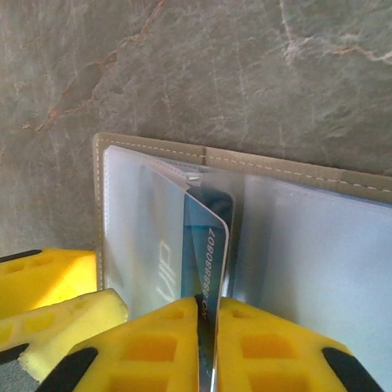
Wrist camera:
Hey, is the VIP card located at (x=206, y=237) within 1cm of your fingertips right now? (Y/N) N
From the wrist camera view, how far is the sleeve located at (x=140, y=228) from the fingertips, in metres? 0.046m
